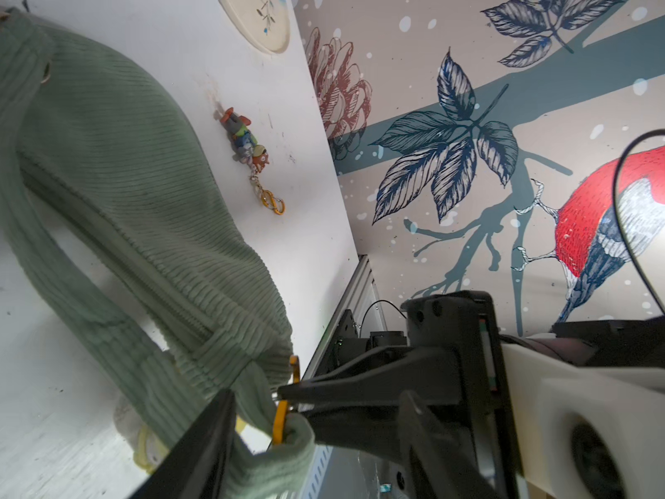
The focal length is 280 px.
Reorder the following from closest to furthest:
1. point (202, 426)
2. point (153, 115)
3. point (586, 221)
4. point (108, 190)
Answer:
point (202, 426) < point (108, 190) < point (153, 115) < point (586, 221)

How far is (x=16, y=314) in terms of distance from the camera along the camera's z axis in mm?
153

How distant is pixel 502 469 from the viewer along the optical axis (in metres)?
0.129

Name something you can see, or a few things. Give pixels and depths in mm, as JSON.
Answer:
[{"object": "sage-green ribbed bag", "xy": [120, 181], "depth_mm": 189}, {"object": "orange clasp", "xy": [281, 421], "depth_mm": 117}, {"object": "colourful charm", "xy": [245, 140], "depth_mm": 337}]

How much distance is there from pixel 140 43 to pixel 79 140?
5.06 inches

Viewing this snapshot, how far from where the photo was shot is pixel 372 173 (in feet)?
2.301

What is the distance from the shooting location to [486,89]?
1.844ft

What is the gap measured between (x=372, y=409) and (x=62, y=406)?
0.190 meters

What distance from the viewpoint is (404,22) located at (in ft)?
1.842

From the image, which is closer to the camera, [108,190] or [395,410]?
[395,410]

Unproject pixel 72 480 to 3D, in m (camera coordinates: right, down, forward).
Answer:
(-0.161, 0.134, 0.169)

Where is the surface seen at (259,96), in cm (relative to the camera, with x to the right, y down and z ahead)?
(-10.8, -21.2, 40.5)

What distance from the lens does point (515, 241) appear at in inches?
25.93

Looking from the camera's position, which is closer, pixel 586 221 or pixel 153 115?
pixel 153 115

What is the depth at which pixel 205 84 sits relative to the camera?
30.8cm

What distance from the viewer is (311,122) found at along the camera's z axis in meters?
0.558

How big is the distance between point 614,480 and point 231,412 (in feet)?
0.330

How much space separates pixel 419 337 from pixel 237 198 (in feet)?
0.857
